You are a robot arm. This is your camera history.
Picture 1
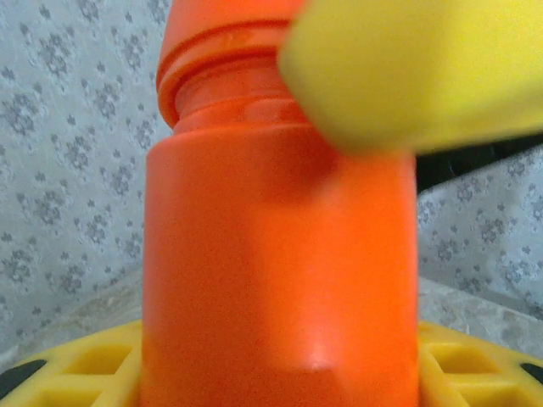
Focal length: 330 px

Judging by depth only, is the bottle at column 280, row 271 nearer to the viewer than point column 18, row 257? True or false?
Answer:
True.
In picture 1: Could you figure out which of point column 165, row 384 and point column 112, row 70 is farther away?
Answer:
Point column 112, row 70.
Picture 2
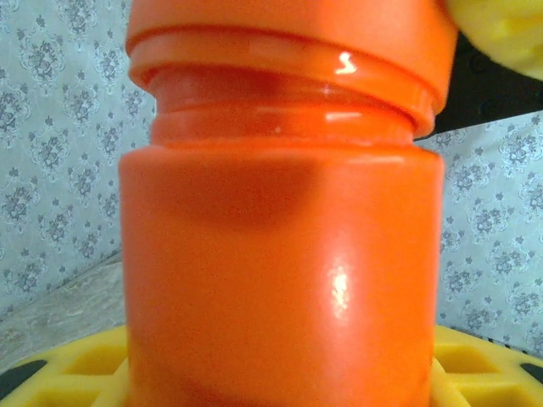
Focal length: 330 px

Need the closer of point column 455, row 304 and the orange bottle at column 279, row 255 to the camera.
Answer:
The orange bottle at column 279, row 255.
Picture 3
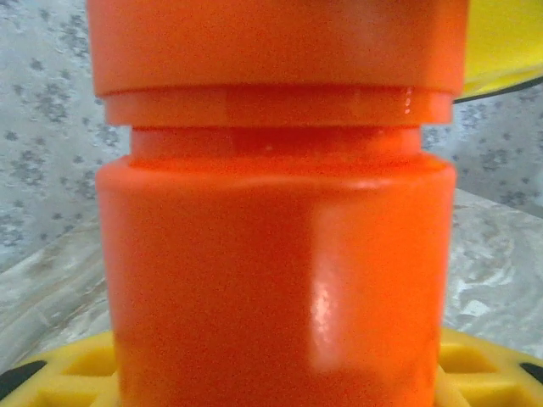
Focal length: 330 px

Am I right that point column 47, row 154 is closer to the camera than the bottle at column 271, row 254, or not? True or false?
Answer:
False.
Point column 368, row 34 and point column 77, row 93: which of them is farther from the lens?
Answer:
Point column 77, row 93.
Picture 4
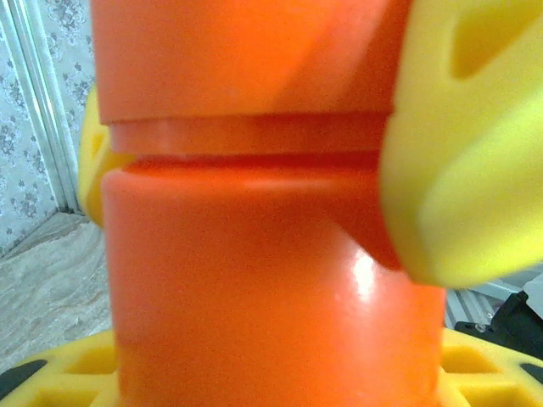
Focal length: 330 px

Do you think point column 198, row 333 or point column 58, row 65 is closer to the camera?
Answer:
Point column 198, row 333.
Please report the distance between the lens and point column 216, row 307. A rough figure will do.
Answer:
About 0.05 m.
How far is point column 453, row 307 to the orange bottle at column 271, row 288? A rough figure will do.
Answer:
About 0.60 m.
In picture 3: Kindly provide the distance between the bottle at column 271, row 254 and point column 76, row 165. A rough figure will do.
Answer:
About 0.51 m.
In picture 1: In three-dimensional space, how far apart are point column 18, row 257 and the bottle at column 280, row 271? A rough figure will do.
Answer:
About 0.53 m.
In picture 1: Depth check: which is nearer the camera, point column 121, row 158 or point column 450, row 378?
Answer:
Point column 450, row 378.
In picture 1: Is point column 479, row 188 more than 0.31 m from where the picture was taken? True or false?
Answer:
True.
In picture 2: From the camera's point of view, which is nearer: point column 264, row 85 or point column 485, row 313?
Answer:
Point column 264, row 85.
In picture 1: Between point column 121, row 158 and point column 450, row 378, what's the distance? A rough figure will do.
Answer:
About 0.57 m.
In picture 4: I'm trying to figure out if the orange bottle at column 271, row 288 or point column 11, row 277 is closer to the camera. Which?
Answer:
The orange bottle at column 271, row 288.
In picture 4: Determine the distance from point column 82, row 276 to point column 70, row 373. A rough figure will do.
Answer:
About 0.55 m.
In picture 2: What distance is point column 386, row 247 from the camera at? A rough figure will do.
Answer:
About 0.05 m.
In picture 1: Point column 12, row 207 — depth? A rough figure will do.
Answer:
About 0.43 m.
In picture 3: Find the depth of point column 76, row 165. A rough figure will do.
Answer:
About 0.47 m.
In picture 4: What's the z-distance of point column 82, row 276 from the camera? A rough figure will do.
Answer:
About 0.53 m.
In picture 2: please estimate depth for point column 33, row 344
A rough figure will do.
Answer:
About 0.45 m.
